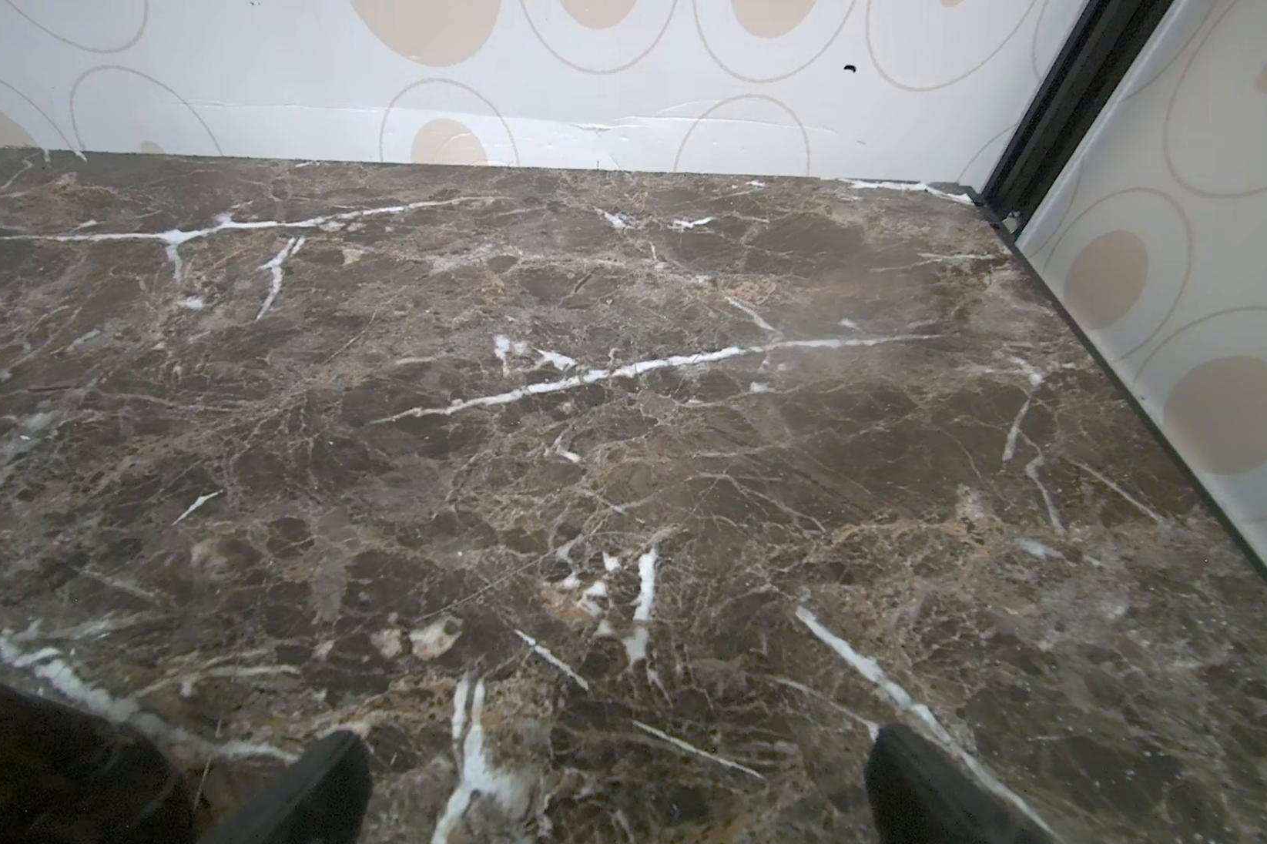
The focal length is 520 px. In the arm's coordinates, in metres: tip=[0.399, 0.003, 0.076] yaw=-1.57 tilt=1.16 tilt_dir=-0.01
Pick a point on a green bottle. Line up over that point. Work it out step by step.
Green bottle: at (3, 802)
Going straight down, the gripper lands at: (615, 811)
Gap right in the image ≈ -0.167 m
Gap up in the image ≈ 0.000 m
Image right, in the arm's axes = (cos(yaw), sin(yaw)) = (cos(-1.57), sin(-1.57)) = (0.001, -1.000)
Image up, in the arm's axes = (-sin(yaw), cos(yaw)) = (1.000, 0.001)
Move = gap right × image right + gap up × image up = -0.167 × (0.001, -1.000) + 0.000 × (1.000, 0.001) = (0.000, 0.167) m
New position = tip + move = (0.399, 0.003) + (0.000, 0.167) = (0.399, 0.170) m
Distance to move = √(0.000² + 0.167²) = 0.167 m
Already lined up (within 0.02 m)? 0.167 ≥ 0.02, so no
